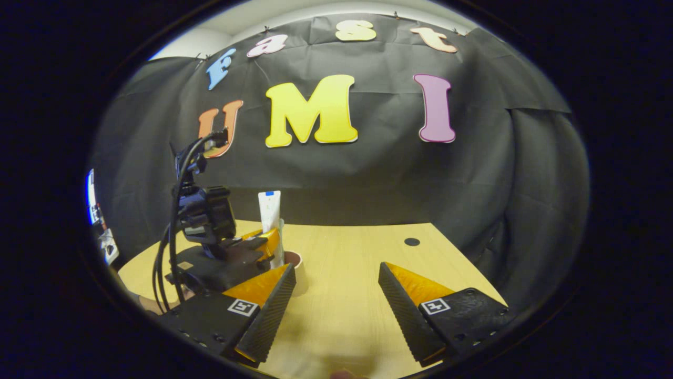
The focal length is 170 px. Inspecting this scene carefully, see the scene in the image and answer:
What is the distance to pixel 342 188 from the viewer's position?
58.2 cm

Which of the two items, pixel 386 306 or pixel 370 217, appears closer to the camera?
pixel 386 306

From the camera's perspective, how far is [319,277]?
0.340m

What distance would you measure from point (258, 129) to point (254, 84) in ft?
0.933

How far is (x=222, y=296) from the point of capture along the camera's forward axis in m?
0.064

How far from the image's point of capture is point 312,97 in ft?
1.682

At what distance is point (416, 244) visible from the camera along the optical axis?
455mm

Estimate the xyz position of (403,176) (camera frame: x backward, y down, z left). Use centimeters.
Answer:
(-54.0, -7.0, -21.9)

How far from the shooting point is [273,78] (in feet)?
1.694

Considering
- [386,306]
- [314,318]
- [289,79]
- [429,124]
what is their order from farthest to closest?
1. [289,79]
2. [429,124]
3. [386,306]
4. [314,318]

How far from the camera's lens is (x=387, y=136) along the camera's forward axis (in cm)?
50.0

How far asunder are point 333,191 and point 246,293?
51.7 cm

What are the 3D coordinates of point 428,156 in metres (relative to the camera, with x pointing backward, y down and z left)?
(-0.498, -0.149, -0.306)

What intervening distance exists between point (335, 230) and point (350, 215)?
3.49 inches

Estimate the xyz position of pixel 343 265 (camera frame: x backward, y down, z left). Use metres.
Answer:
(-0.386, 0.200, -0.013)

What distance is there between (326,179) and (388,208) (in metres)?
0.255

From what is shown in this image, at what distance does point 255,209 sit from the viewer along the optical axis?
0.646 meters

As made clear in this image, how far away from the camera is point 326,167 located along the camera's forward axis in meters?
0.565

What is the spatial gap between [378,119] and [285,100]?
0.360 metres

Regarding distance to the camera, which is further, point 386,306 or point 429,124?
point 429,124

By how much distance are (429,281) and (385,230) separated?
483 millimetres

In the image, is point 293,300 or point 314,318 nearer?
point 314,318

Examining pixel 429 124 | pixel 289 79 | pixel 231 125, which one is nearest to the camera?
pixel 429 124
